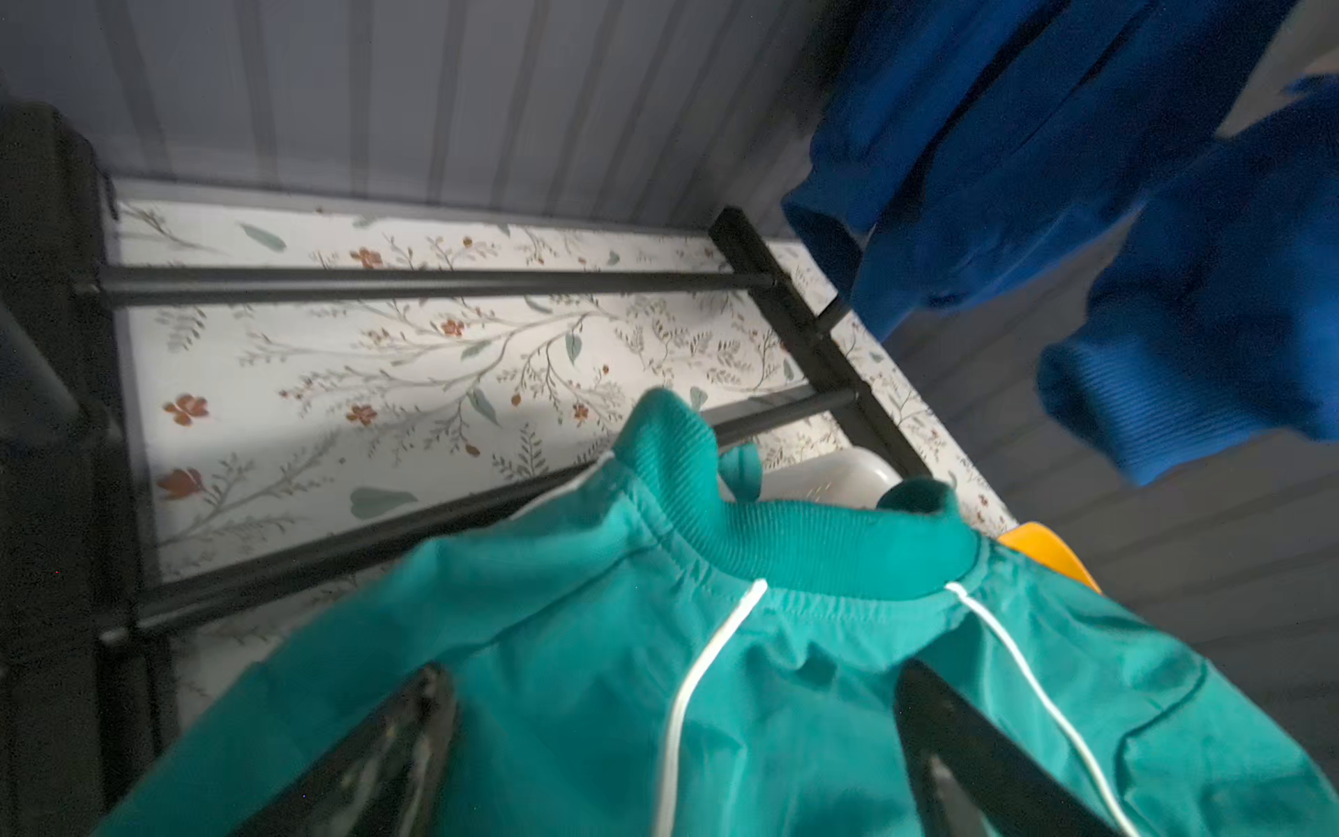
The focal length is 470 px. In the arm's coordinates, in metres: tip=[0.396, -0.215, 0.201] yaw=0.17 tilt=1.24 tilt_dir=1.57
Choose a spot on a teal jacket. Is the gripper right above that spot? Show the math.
Teal jacket: pixel (569, 608)
Where the gripper would land: (609, 717)
Offset right in the picture ≈ -0.014 m
Offset up in the picture ≈ 0.023 m
Picture right, in the arm's axes = (cos(yaw), sin(yaw)) = (cos(0.17), sin(0.17)) = (0.986, 0.169)
Picture up, in the arm's axes = (-sin(yaw), cos(yaw)) = (-0.169, 0.986)
Move = offset right · picture right + offset up · picture up = -0.014 · (0.986, 0.169) + 0.023 · (-0.169, 0.986) = (-0.018, 0.020) m
New position = tip + move = (0.396, -0.215) + (-0.018, 0.020) = (0.378, -0.195) m
Distance to move = √((-0.018)² + 0.020²) = 0.027 m
Lined up (within 0.02 m)? 0.027 ≥ 0.02, so no
